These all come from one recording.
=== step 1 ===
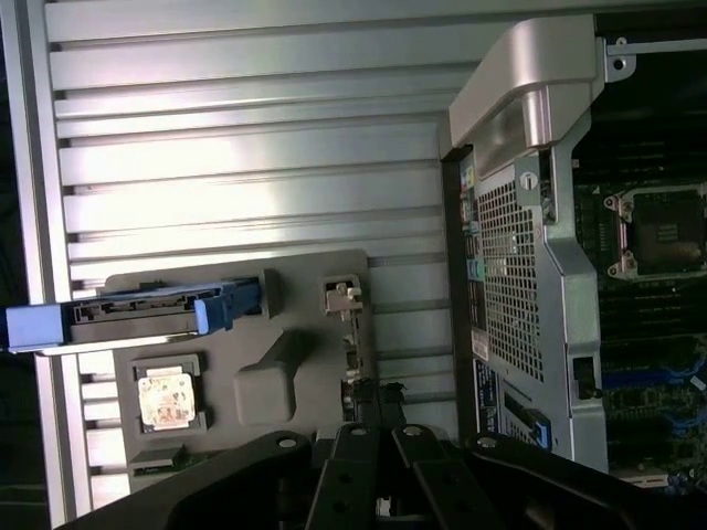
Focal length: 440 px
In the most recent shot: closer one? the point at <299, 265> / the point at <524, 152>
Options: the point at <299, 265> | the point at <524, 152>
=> the point at <524, 152>
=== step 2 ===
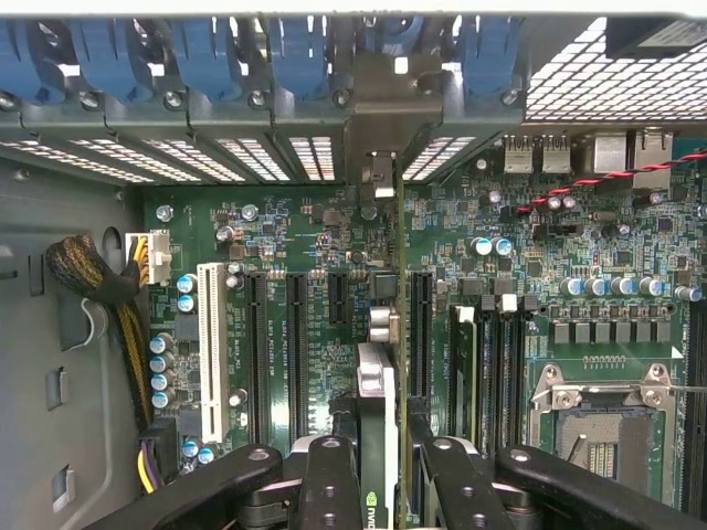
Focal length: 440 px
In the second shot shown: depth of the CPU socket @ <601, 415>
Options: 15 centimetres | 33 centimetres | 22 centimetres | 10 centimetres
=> 22 centimetres
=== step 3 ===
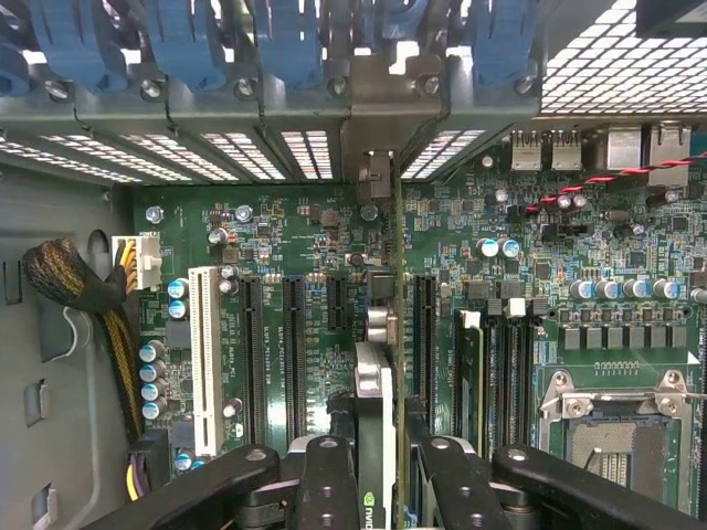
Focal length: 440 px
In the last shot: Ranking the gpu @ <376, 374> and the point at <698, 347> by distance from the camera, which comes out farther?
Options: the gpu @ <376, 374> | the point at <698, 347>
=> the point at <698, 347>
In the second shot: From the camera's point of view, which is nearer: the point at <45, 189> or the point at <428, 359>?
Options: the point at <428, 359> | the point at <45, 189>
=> the point at <45, 189>
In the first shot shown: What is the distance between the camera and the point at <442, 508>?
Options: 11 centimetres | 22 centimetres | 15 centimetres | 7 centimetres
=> 7 centimetres
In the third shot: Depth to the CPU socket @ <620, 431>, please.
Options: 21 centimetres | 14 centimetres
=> 21 centimetres
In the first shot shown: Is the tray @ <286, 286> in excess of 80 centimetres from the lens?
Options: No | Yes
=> No
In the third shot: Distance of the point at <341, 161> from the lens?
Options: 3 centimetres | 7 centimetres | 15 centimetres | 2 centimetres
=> 15 centimetres
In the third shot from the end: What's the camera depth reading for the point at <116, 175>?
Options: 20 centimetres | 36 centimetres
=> 36 centimetres
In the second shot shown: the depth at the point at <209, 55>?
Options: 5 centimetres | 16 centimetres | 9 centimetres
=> 9 centimetres
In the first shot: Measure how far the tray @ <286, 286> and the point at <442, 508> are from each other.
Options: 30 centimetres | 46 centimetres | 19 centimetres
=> 30 centimetres
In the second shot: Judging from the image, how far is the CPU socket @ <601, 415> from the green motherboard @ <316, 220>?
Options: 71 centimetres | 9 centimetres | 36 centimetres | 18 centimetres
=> 18 centimetres
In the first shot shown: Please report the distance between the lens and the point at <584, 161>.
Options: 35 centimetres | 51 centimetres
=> 35 centimetres
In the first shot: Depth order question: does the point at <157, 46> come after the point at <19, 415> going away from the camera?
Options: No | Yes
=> No
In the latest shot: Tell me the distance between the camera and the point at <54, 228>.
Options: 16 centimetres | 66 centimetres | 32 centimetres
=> 16 centimetres
